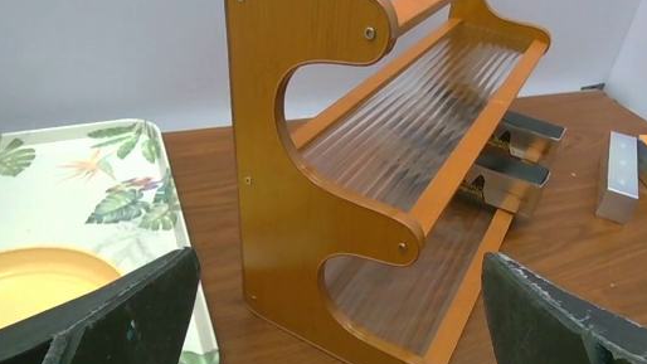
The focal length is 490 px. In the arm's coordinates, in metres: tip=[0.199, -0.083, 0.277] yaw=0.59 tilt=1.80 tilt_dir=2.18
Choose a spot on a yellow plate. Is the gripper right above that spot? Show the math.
Yellow plate: pixel (6, 286)
Where the gripper would land: below the image
Error right in the image ≈ -0.286 m
Error up in the image ≈ 0.195 m
Image right, in the arm's axes = (cos(yaw), sin(yaw)) = (cos(0.59), sin(0.59)) = (0.831, 0.556)
Image up, in the arm's axes = (-sin(yaw), cos(yaw)) = (-0.556, 0.831)
Move = error right · image right + error up · image up = -0.286 · (0.831, 0.556) + 0.195 · (-0.556, 0.831) = (-0.346, 0.003) m
Goal = tip + move = (0.199, -0.083) + (-0.346, 0.003) = (-0.147, -0.080) m
Length of the move = √((-0.346)² + 0.003²) = 0.346 m
Lined up (within 0.02 m)? 0.346 ≥ 0.02, so no
